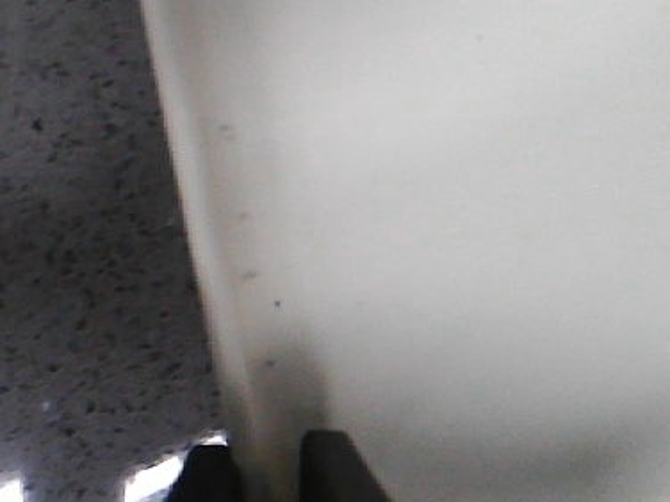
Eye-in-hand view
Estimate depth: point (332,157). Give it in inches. 5.5 in.
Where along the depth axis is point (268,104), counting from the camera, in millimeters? 139 mm.
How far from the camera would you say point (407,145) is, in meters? 0.141 m.
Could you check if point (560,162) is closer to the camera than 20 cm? Yes.
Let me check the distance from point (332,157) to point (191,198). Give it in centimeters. 2.3 cm.
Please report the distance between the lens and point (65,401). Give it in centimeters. 19.3 cm.
